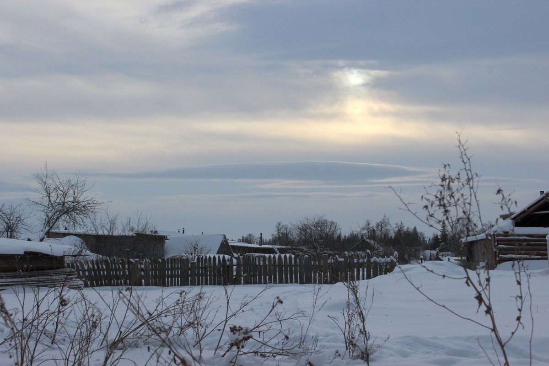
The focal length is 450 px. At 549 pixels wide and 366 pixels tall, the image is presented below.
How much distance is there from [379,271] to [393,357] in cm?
1145

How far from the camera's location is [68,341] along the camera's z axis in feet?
18.5

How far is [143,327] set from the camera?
5.24 meters

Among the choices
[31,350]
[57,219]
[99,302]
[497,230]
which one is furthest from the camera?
[57,219]

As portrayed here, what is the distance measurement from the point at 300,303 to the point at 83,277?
10.2m

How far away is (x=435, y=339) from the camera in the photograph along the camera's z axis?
513cm

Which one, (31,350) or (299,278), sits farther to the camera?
(299,278)

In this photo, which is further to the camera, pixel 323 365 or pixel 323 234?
pixel 323 234

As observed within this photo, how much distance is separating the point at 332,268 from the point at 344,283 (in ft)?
33.5

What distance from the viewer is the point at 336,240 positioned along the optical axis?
5497 centimetres

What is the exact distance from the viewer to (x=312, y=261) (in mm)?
15016

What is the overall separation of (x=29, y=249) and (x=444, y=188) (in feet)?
43.7

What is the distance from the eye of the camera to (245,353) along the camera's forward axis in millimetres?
3914

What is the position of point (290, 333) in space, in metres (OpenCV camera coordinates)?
(0.20, 1.84, 5.45)

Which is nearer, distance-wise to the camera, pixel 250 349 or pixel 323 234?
pixel 250 349

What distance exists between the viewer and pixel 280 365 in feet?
14.1

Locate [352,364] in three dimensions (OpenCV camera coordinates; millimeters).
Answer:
(775, 1803, 4438)

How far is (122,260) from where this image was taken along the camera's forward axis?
14984 millimetres

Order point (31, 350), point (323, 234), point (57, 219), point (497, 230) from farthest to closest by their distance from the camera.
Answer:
point (323, 234), point (57, 219), point (31, 350), point (497, 230)

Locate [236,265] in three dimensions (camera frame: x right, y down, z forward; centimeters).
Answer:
(-125, 273, 1475)

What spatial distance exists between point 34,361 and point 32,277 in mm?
10037

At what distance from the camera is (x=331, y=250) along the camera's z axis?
163 feet

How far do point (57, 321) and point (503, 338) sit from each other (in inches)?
177
